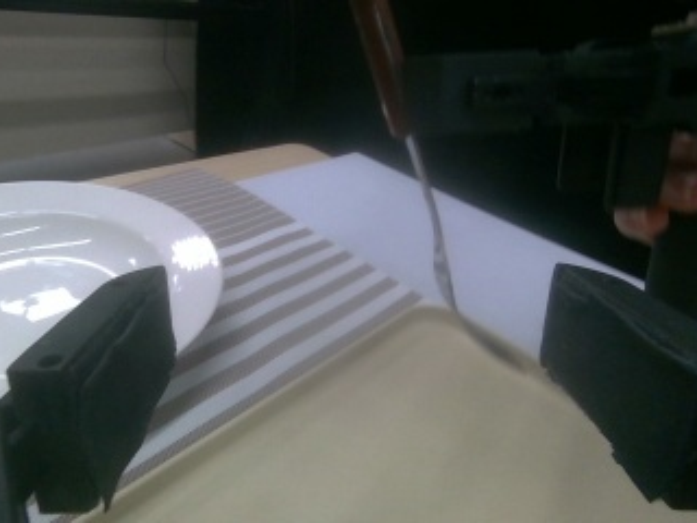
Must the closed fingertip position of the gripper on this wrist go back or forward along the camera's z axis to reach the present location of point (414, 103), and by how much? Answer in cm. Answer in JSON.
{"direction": "forward", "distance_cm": 3.8}

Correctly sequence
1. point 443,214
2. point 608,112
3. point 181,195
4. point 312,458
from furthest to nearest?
point 443,214 → point 181,195 → point 312,458 → point 608,112

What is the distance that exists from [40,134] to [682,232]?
156.0 cm

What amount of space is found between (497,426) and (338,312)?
0.396ft

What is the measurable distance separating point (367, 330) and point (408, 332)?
27mm

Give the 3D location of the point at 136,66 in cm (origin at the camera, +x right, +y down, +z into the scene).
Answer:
(-66.3, -60.8, 141.9)

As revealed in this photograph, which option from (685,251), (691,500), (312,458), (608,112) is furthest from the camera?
(312,458)

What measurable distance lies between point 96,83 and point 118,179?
113.8 cm

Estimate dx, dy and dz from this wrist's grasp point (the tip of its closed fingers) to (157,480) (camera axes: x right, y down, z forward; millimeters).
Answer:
(-80, 83, 76)

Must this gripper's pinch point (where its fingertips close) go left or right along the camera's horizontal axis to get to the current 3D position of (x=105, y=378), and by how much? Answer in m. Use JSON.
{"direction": "left", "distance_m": 0.036}

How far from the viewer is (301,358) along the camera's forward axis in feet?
0.92

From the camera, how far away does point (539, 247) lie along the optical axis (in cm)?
47.6

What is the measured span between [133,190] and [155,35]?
1.25m

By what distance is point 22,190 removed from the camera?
0.31 metres

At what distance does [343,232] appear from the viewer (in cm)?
42.3

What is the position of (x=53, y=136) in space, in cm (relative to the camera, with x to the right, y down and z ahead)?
(-87.9, -37.3, 133.4)

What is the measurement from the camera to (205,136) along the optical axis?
1435 mm

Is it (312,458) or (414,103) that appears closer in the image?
(414,103)

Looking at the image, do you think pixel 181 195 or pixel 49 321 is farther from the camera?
pixel 181 195

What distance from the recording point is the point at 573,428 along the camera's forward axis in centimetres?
27.7

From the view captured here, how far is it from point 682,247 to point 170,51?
1.61 meters

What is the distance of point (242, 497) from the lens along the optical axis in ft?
0.66

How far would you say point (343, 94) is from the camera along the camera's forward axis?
3.850ft

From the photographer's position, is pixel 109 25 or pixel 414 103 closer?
pixel 414 103

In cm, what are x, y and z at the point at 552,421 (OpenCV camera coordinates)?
(11.6, 9.2, 27.9)

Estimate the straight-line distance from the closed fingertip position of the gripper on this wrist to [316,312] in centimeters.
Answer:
21.1

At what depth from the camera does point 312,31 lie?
1171 mm
